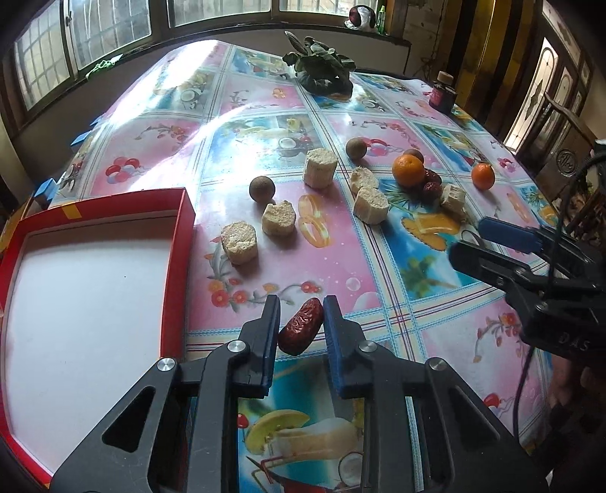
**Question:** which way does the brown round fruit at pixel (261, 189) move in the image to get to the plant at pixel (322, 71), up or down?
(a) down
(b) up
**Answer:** (b)

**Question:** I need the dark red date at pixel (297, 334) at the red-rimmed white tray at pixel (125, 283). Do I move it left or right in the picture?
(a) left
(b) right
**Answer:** (a)

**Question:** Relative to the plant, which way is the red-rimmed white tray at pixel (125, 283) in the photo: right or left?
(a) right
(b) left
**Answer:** (b)

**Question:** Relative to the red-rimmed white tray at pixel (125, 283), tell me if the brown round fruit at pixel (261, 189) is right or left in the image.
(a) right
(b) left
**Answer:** (a)

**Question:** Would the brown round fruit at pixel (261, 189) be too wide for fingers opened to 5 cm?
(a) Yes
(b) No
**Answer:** (b)

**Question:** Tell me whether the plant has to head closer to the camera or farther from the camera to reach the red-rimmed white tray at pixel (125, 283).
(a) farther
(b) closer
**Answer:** (b)

